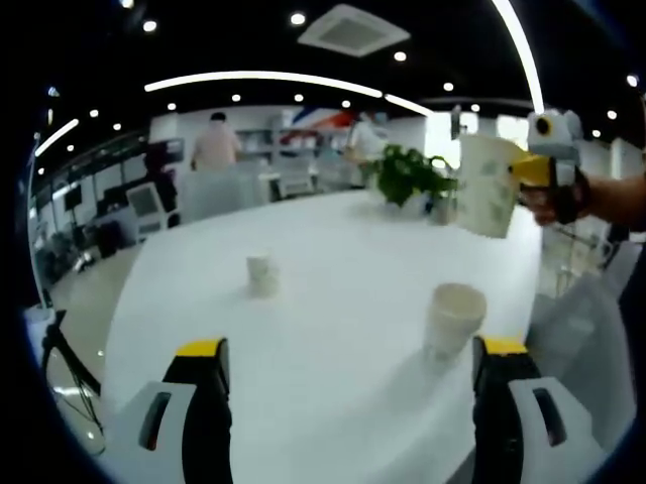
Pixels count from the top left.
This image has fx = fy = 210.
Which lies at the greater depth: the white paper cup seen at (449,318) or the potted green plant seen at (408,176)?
potted green plant
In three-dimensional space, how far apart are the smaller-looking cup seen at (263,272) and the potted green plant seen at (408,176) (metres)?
0.624
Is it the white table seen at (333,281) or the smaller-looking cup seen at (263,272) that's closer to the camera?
smaller-looking cup
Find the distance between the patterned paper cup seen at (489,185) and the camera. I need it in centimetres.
13.5
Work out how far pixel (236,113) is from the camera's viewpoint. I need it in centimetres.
381.8
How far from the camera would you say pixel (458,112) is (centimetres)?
155.7
